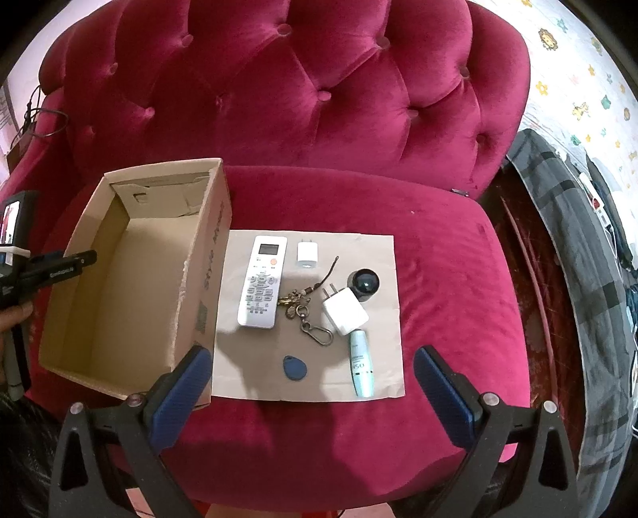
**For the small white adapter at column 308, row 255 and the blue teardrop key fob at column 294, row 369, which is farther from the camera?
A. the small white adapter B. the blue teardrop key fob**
A

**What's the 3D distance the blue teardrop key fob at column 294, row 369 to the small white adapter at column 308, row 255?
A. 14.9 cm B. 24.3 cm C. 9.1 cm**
A

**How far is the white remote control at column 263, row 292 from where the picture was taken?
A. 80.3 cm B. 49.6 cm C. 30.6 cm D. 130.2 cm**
C

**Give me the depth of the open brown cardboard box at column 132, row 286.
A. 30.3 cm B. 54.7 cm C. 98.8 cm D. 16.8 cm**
A

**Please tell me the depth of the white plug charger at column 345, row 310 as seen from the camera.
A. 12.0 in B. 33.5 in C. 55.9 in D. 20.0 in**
A

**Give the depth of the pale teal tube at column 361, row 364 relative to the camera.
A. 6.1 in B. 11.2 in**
B

